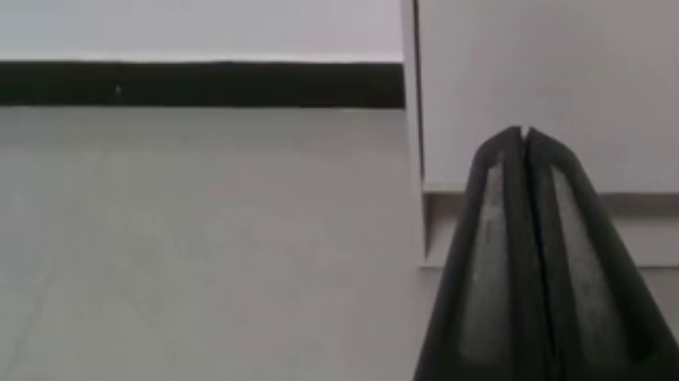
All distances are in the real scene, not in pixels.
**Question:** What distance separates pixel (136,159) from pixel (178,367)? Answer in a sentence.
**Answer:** The segment joining pixel (136,159) and pixel (178,367) has a length of 10.9in.

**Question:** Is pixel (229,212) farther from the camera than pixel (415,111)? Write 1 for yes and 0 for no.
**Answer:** 1

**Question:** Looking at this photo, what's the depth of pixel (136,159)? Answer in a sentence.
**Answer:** The depth of pixel (136,159) is 33.9in.

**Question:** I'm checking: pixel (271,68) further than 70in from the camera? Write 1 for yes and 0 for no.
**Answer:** 0

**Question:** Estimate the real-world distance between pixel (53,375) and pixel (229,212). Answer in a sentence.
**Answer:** The distance from pixel (53,375) to pixel (229,212) is 9.1in.

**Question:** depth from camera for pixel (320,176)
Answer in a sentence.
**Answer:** In this image, the depth of pixel (320,176) is roughly 32.1in.

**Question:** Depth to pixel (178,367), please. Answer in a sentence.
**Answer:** Along the camera's viewing axis, pixel (178,367) is 27.4in out.

